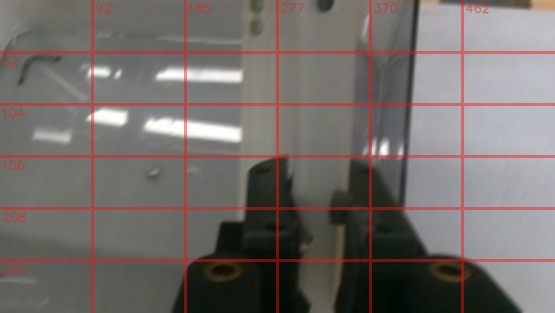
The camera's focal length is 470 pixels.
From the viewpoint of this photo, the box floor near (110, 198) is 24.2cm away.
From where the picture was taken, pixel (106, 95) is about 26.0cm away.
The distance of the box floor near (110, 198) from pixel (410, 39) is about 17.2cm.
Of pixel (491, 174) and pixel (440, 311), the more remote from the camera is pixel (491, 174).
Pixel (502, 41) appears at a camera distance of 24.3cm.
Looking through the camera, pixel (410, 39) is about 14.1cm away.
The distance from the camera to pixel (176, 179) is 24.1cm.
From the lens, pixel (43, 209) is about 24.4cm away.
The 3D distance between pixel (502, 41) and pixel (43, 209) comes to 25.5cm.
